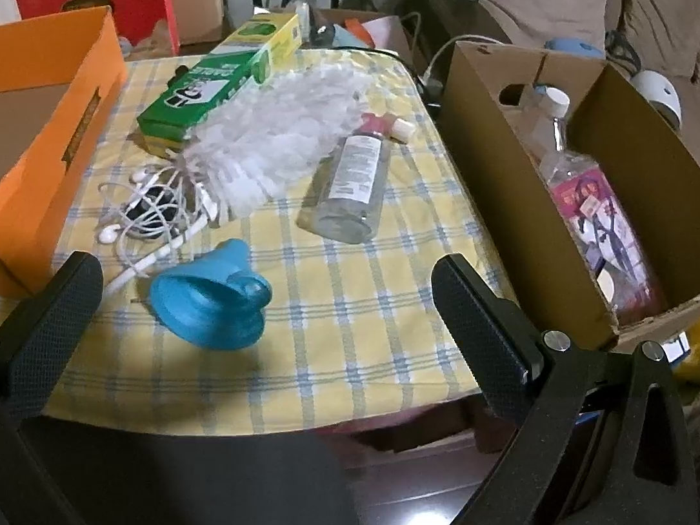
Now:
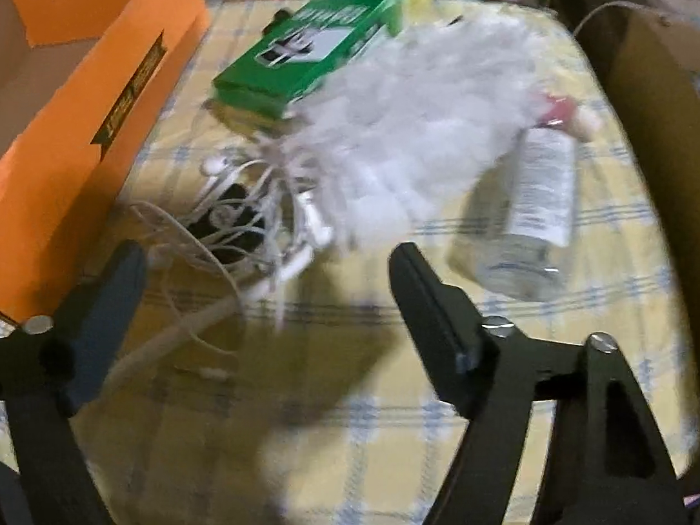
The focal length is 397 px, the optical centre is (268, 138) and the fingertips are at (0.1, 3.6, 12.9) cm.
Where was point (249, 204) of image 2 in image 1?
[165, 193]
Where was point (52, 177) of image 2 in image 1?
[41, 182]
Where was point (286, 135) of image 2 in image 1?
[186, 149]
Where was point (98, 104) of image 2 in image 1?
[64, 137]
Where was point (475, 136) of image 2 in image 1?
[305, 142]
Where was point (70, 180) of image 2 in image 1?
[49, 185]
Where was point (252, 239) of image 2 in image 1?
[171, 212]
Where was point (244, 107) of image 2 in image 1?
[158, 135]
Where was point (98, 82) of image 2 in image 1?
[64, 122]
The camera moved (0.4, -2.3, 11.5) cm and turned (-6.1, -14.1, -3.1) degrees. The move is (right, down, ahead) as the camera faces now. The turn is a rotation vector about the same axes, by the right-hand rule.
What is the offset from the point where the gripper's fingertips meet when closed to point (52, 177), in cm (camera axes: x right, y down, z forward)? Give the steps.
Same point in image 1: (41, 182)
Lens distortion: too large to triangulate
Depth: about 16.0 cm
Right of the camera: about -9.8 cm
Down from the camera: about 1.8 cm
From the fingertips = (right, down, depth) - fingertips = (-9.8, 1.8, 16.0) - (0.1, 3.6, 12.9) = (-9.9, -1.8, 3.1) cm
Between the fingers? no
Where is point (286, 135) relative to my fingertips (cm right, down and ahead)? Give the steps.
Same point in image 1: (186, 149)
Lens distortion: small
Corrected for the turn = (186, 149) rotated by (6.1, 14.1, 3.1) degrees = (285, 105)
Shift in y = 105 - 135 = -30 px
Pixels from centre = 105 - 138 = -33 px
Depth = (focal length * move down - pixels from centre * move ahead) / shift = (397 * (-2.3) - (-33) * 11.5) / (-30) = (-913.1 - (-379.5)) / (-30) = -533.6 / (-30) = 17.8 cm
Right of the camera = (x - centre x) * depth / focal length = (286 - 268) * 17.8 / 397 = 0.8 cm
Down from the camera = (y - centre y) * depth / focal length = (135 - 138) * 17.8 / 397 = -0.1 cm
From the fingertips = (right, down, depth) - fingertips = (0.8, -0.1, 17.8) - (0.1, 3.6, 12.9) = (0.7, -3.7, 4.9) cm
Between the fingers? no
